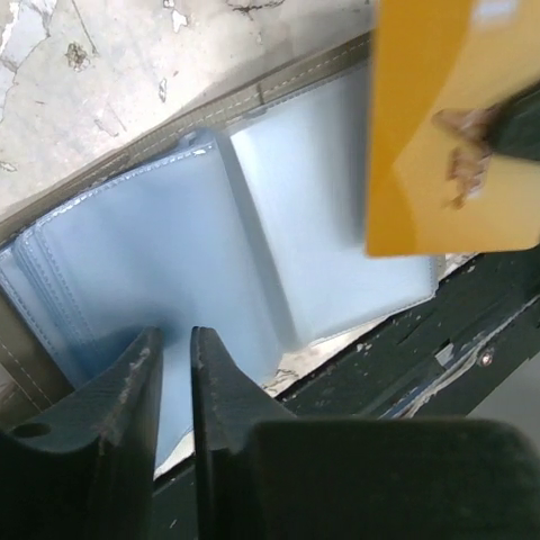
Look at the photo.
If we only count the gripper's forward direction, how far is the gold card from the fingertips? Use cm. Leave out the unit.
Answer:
2.6
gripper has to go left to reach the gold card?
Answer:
nope
